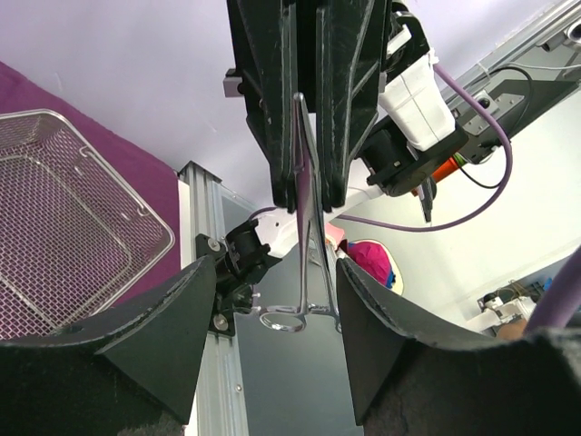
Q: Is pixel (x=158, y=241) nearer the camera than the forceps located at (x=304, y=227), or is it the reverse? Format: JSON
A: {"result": "forceps located at (x=304, y=227)"}
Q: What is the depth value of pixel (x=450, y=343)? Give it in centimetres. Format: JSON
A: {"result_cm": 6.2}
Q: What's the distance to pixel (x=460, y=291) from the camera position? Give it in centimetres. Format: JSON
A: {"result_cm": 219.1}
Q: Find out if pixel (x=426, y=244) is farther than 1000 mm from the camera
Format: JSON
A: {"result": true}
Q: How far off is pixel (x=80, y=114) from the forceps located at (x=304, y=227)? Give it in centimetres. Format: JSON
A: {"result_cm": 66.7}
